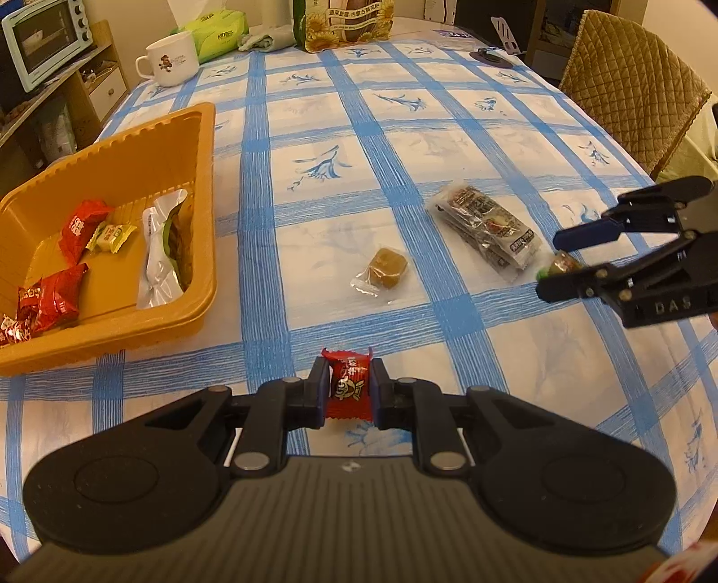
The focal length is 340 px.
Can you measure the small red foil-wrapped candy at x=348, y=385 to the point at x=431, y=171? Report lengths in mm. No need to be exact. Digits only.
217

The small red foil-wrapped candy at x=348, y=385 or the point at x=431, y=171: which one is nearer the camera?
small red foil-wrapped candy at x=348, y=385

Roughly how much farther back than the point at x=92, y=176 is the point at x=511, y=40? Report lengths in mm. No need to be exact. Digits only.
216

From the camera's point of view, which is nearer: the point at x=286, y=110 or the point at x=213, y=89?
point at x=286, y=110

